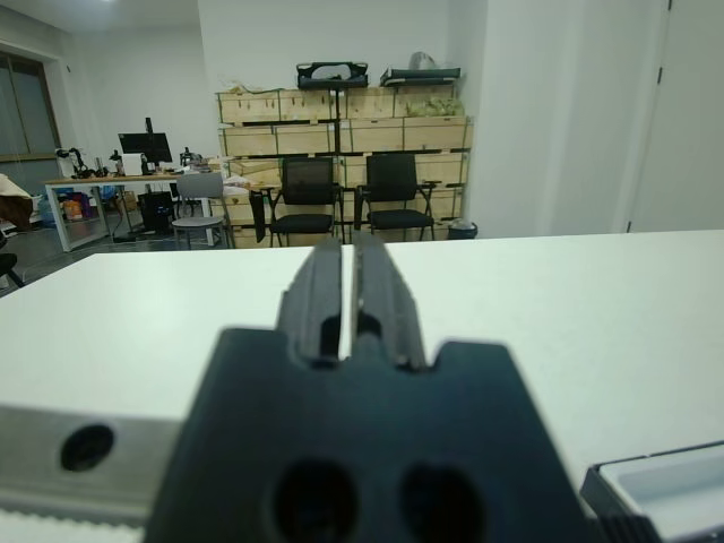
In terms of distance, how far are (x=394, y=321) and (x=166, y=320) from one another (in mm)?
409

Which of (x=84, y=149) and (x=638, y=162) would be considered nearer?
(x=638, y=162)

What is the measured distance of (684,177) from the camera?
1794 millimetres

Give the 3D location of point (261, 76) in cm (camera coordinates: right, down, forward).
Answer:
(-73.1, -178.8, 302.6)

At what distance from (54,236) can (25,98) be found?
6.948ft

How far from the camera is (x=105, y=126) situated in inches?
181.45

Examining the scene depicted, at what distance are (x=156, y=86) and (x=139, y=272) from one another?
5007mm

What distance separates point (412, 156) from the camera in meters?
2.626

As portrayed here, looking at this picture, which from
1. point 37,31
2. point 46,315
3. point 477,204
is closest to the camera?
point 46,315

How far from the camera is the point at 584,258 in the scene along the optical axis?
0.556 metres

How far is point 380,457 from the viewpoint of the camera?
4.8 centimetres

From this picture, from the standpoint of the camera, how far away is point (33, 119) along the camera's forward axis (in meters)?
4.381

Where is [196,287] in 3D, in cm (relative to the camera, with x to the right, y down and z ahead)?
(-22.1, 2.2, 50.5)

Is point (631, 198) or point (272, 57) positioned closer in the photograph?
point (631, 198)

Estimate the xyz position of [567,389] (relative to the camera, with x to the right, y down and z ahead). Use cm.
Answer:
(18.1, 9.4, 26.7)

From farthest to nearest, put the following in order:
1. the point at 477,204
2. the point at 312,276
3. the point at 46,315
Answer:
the point at 477,204
the point at 46,315
the point at 312,276

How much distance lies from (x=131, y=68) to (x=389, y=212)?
424.4 centimetres

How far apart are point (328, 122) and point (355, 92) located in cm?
33.4

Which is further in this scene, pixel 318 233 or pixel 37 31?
pixel 37 31

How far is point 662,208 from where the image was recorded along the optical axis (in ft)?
6.482

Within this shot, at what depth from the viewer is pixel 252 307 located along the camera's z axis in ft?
1.444

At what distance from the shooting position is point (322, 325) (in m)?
0.078

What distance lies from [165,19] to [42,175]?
2638mm
